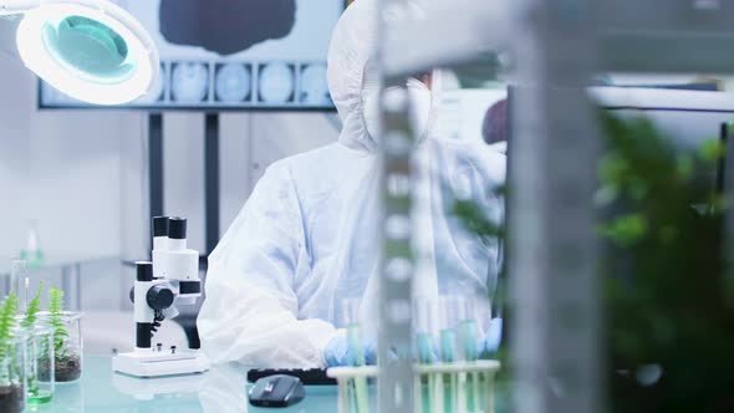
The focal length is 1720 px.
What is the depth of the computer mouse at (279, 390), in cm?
302.8
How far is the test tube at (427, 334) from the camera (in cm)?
242.2
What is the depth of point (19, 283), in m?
3.325
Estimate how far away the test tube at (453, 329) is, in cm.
247.4
